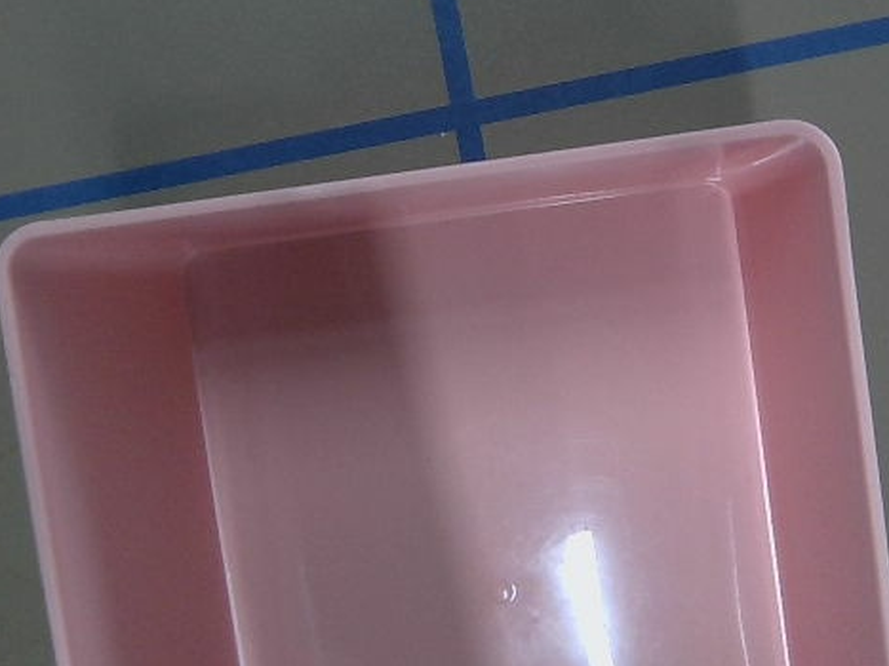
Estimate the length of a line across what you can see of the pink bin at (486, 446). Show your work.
Real span ≈ 24.4 cm
Edges: (35, 521), (868, 422)
Span in pixels = √((868 - 35)² + (521 - 422)²) = 839 px
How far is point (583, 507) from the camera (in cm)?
35.3
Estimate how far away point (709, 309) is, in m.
0.348
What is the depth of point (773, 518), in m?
0.351
